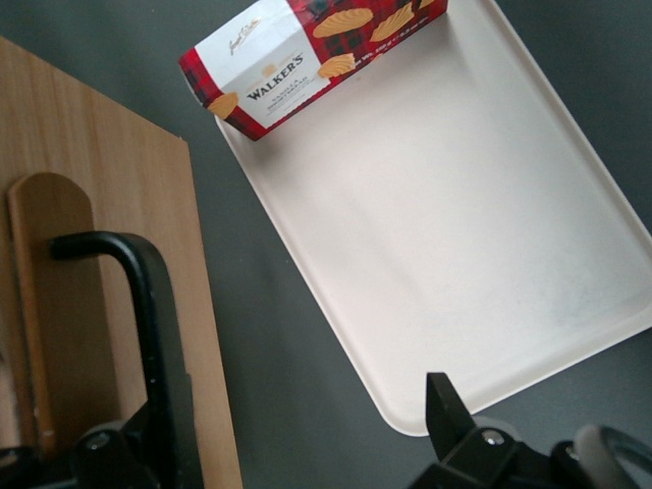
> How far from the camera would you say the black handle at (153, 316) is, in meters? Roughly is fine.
It's about 0.12 meters away.
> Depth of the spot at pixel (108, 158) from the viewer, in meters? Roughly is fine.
About 0.17 meters.
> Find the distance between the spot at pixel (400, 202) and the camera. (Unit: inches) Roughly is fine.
It's about 14 inches away.
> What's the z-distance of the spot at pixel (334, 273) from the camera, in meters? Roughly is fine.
That's 0.37 meters.
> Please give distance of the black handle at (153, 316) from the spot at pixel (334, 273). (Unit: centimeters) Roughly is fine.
About 26 centimeters, straight-line.
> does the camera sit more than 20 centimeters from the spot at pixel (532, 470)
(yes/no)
No
